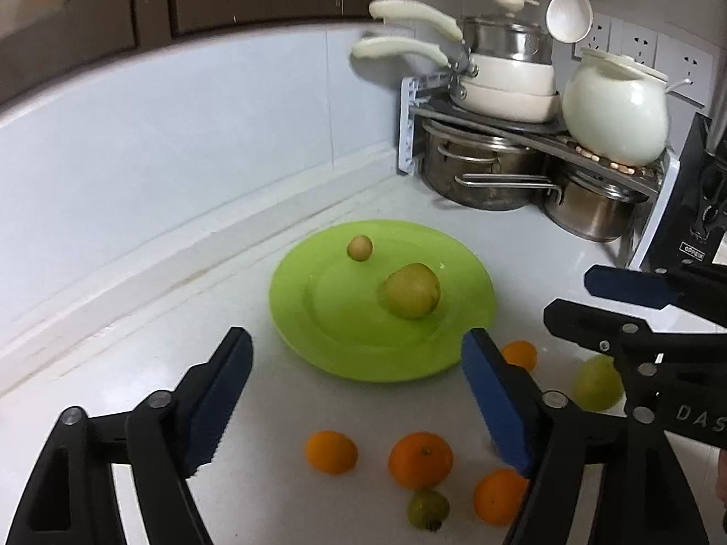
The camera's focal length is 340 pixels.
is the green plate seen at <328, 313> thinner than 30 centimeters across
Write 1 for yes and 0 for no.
1

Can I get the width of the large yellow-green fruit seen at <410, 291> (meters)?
The physical width of the large yellow-green fruit seen at <410, 291> comes out to 0.055 meters.

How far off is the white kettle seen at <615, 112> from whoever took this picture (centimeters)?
The distance between the lens and the white kettle seen at <615, 112> is 27.6 centimeters.

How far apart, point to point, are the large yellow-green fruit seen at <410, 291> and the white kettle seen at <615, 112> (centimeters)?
The actual distance between the large yellow-green fruit seen at <410, 291> and the white kettle seen at <615, 112> is close to 30.9 centimeters.

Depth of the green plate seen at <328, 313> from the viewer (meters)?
The distance from the camera to the green plate seen at <328, 313> is 0.317 meters.

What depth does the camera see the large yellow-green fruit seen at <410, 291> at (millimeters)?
Measured from the camera, the large yellow-green fruit seen at <410, 291> is 297 millimeters away.

